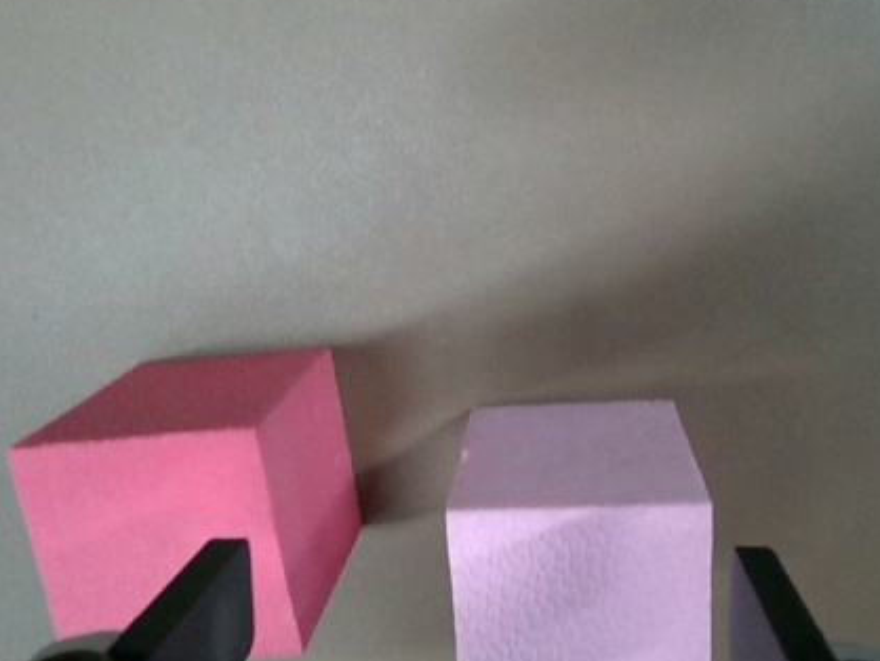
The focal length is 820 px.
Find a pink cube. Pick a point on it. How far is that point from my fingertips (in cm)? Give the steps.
Where the fingertips would meet: at (492, 588), depth ≈ 16.4 cm
Pink cube: at (580, 588), depth ≈ 18.8 cm
Ahead = object depth − fingertip depth = 18.8 − 16.4 = 2.4 cm
Right of the fingertips ≈ 1.9 cm
Down from the fingertips ≈ 0.9 cm
Straight-line distance = √(ahead² + right² + down²) = √(2.4² + 1.9² + 0.9²) = 3.2 cm
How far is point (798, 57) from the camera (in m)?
0.220
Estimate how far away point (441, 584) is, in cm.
25.7
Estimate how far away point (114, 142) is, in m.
0.229
